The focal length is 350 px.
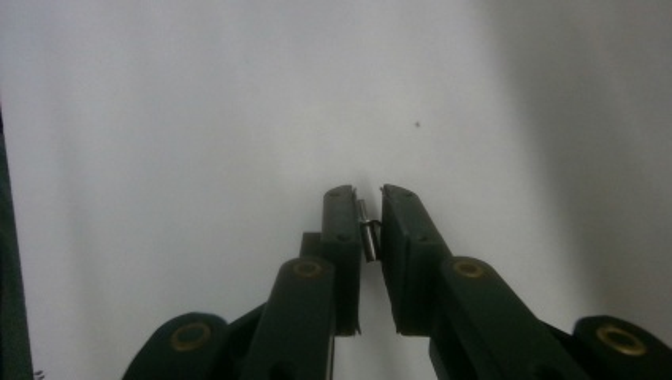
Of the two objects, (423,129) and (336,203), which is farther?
(423,129)

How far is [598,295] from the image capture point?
115 mm

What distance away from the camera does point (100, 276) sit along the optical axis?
4.62 inches

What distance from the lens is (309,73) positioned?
126 mm

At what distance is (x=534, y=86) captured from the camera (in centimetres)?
12.4

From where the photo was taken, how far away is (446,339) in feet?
0.220

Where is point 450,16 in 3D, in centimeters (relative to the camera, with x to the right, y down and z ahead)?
(4.3, -6.5, 12.8)

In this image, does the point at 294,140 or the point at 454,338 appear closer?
the point at 454,338

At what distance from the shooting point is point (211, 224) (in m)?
0.119

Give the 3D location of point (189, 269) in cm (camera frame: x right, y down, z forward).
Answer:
(-5.0, 2.7, 11.7)

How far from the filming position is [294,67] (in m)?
0.126

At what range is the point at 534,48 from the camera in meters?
0.126

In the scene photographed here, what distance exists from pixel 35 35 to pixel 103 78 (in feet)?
0.104

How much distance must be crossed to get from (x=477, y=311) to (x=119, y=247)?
0.116 meters

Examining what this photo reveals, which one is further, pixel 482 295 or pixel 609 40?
pixel 609 40

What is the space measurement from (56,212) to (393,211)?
4.64 inches

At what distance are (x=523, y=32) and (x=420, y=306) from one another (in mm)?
111
